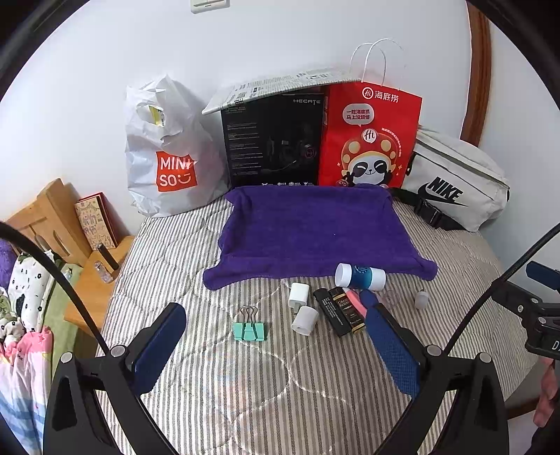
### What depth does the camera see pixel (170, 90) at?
around 327 mm

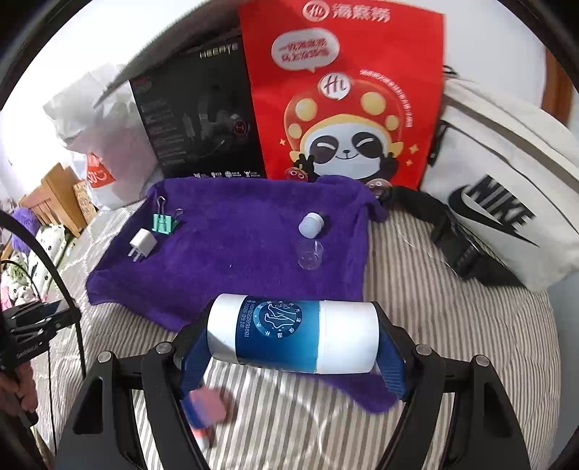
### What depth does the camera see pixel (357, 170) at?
around 278 mm

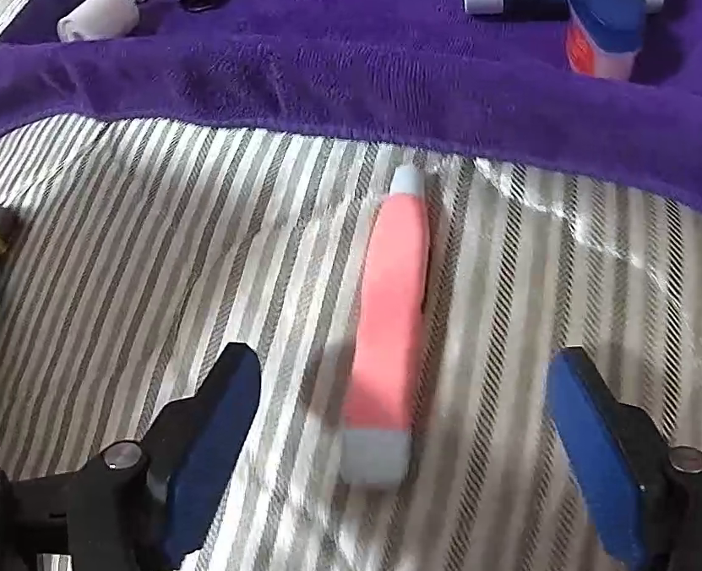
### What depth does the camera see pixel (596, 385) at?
around 94 mm

